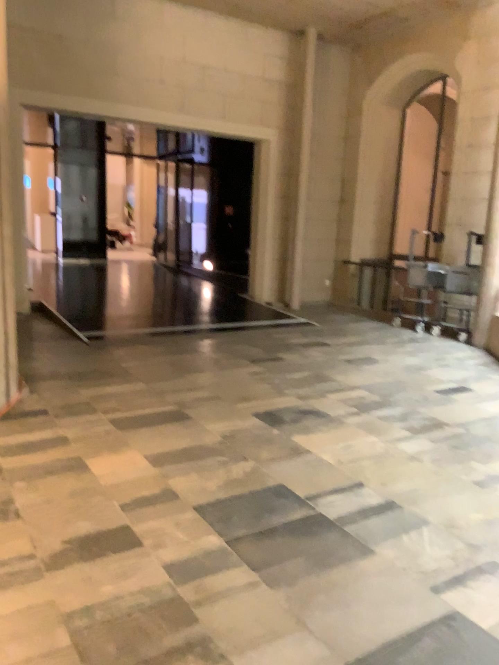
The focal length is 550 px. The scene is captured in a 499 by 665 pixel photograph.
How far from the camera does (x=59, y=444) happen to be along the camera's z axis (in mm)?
3652

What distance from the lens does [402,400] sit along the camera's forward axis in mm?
4902

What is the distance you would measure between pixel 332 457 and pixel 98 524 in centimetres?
159

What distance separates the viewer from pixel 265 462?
11.5 feet

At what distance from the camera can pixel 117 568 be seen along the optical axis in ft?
7.83

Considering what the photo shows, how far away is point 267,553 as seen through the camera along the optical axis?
254cm

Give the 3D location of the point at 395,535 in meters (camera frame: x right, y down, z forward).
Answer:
(0.72, 1.02, 2.75)

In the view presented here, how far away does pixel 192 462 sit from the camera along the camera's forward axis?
346cm

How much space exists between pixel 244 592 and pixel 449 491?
5.09 feet

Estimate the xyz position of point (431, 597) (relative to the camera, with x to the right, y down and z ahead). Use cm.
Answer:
(75, 111, 230)

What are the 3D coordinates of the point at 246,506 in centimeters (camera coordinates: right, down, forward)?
(-2, 94, 295)

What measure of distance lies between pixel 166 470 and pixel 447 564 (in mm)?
1645

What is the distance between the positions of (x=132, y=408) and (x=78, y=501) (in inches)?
57.6

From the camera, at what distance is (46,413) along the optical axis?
418 cm

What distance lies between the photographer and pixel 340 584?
2.35m

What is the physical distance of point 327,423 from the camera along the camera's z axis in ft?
14.0

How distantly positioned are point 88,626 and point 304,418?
2547 mm
